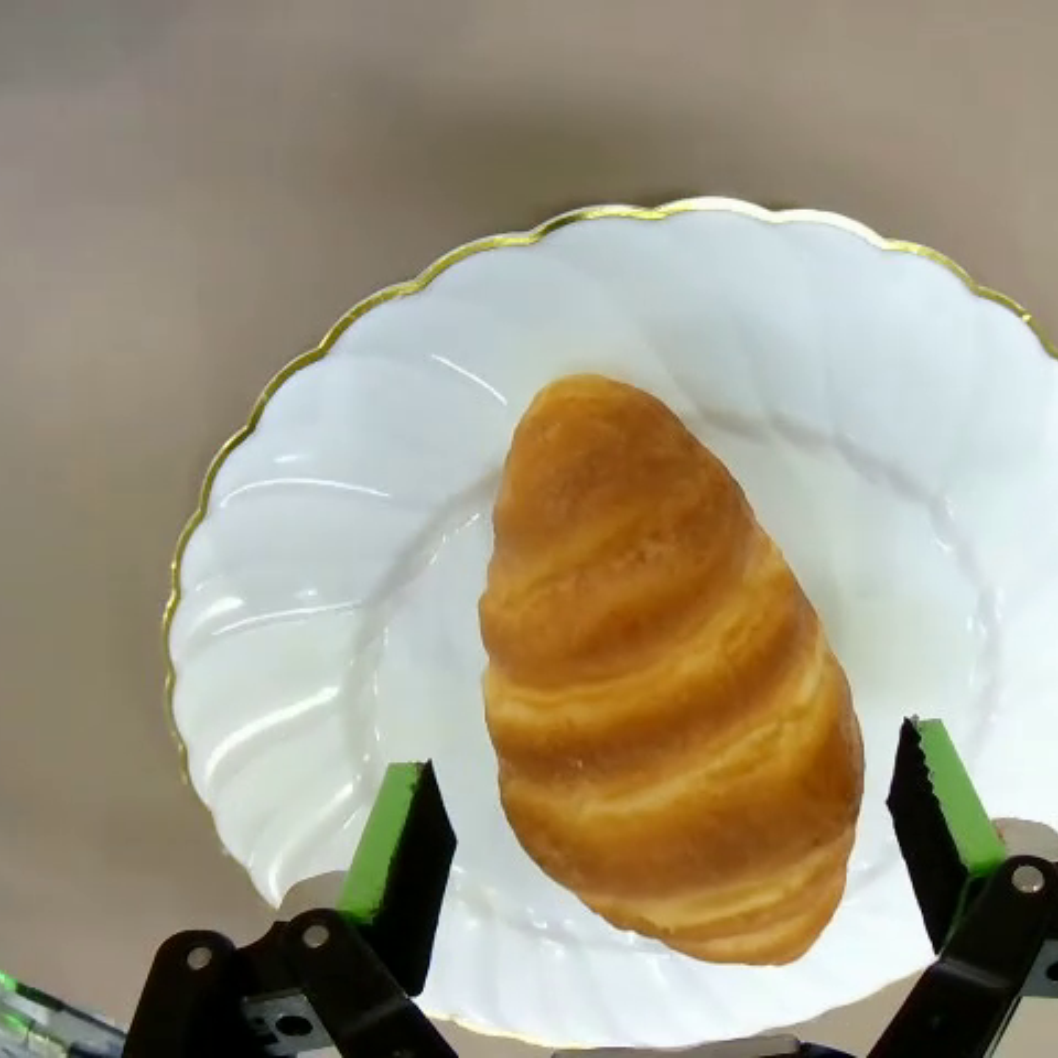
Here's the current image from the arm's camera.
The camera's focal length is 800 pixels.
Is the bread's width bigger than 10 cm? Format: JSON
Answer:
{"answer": false}
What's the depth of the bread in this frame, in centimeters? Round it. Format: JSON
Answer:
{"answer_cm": 12}
